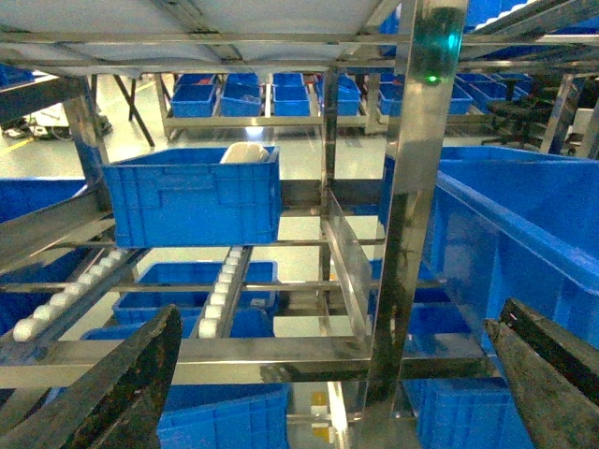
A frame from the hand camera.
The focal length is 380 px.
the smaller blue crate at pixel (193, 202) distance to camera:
709 millimeters
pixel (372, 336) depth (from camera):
422 millimeters
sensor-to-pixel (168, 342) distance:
91 millimeters
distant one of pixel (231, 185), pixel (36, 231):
Pixel (36, 231)
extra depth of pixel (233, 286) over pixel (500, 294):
226 millimeters
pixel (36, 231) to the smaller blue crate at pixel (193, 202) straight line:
408 millimeters
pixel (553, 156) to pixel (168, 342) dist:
969 millimeters
